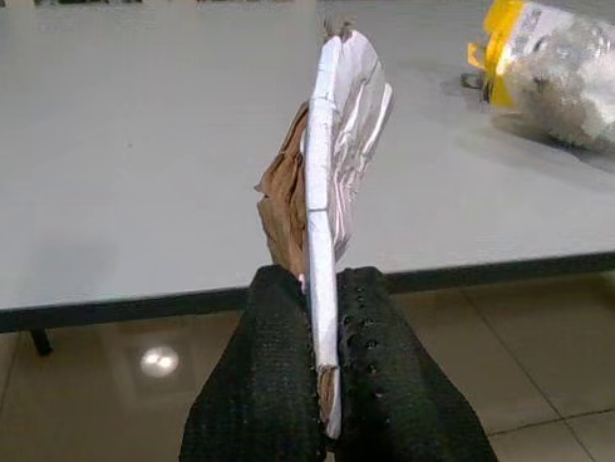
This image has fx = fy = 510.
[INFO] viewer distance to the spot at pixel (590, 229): 31.0 centimetres.
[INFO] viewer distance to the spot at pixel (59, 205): 30.1 centimetres.
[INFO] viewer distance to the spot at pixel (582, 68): 36.8 centimetres.
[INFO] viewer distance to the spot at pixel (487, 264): 27.7 centimetres.
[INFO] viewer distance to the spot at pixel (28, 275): 24.7 centimetres.
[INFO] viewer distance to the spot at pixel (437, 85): 50.3 centimetres.
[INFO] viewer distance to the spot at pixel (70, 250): 26.6 centimetres.
